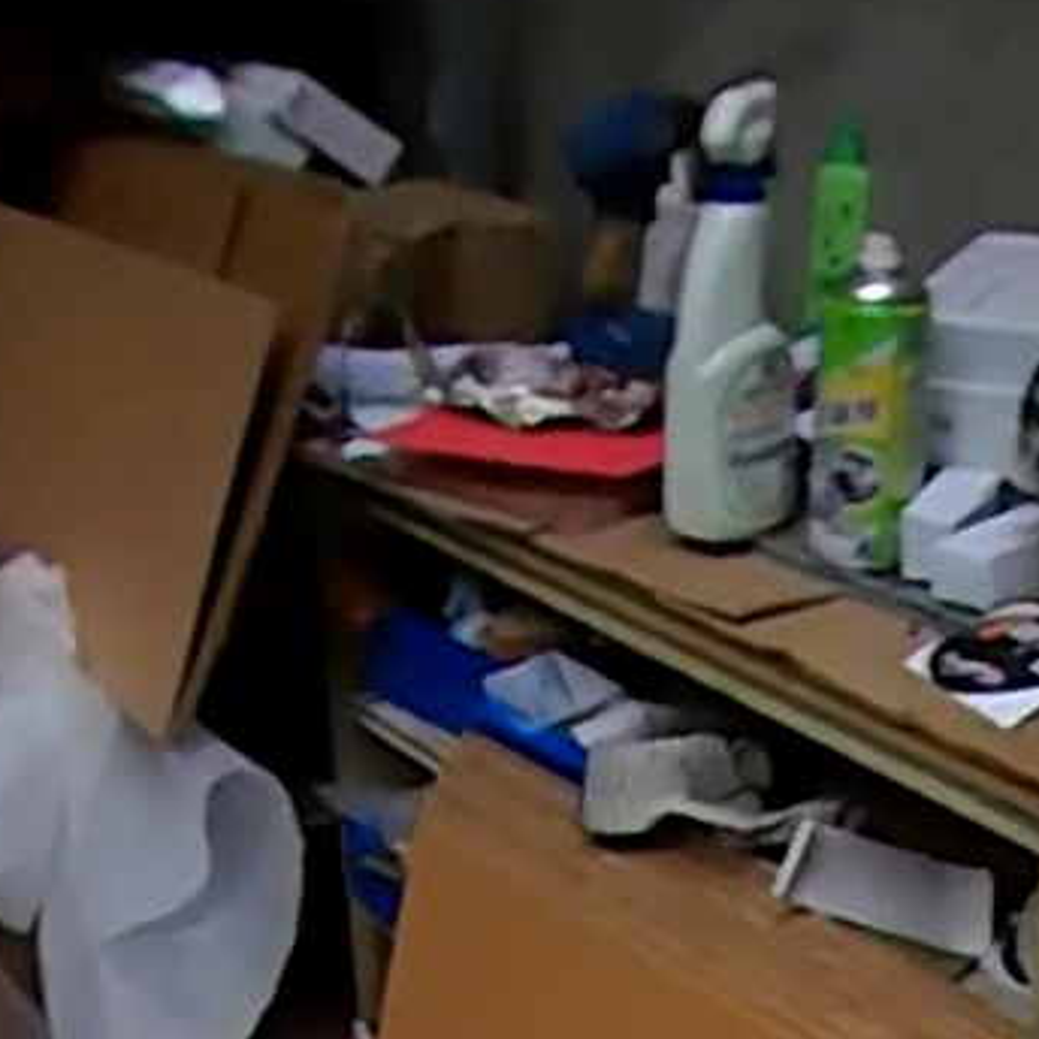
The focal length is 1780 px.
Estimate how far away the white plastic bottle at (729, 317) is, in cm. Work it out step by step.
Edges: (729, 83), (729, 546)
True size ≈ 27.5 cm
Size in pixels = 546 - 83 = 463 px
Depth = focal length · true size / size in pixels = 1780 · 27.5 / 463 = 105.7 cm
